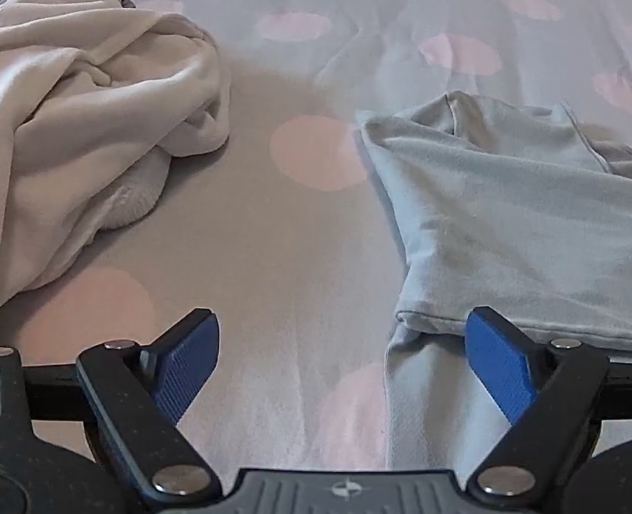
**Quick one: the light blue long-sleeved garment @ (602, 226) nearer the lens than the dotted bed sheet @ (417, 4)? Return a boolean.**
true

